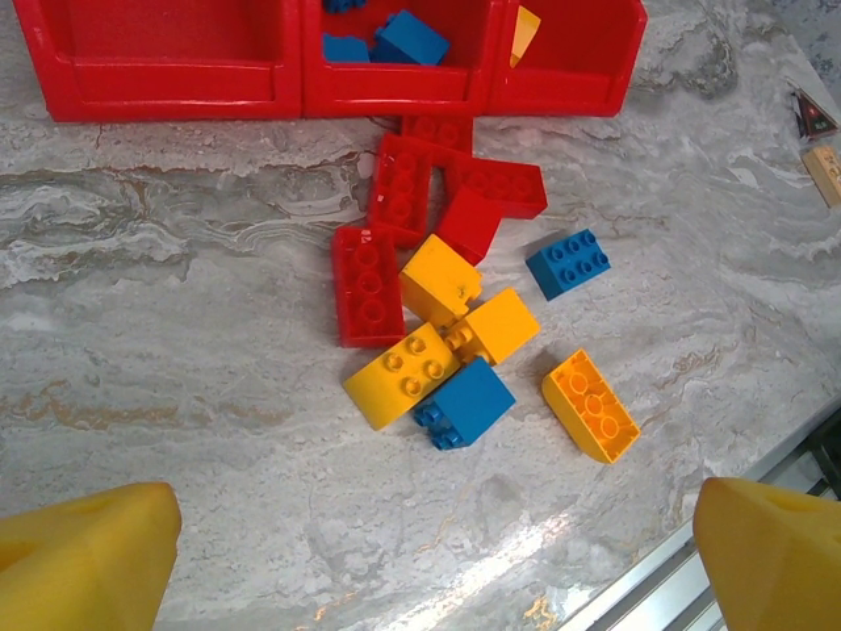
In the picture, is the yellow lego at (396, 381) further left or further right than the blue lego brick at (568, 263)?
Left.
Assuming the yellow lego at (396, 381) stays put, should the blue lego brick at (568, 263) be carried down or up in the picture to reach it?
Down.
Is the blue lego brick at (568, 263) narrow enough to fit between gripper fingers opened all the way to 0.8 inches? Write 1 for yes and 0 for no.
0
I'm curious, is the yellow lego at (396, 381) narrower than 0.5 inches? Write 1 for yes and 0 for no.
0
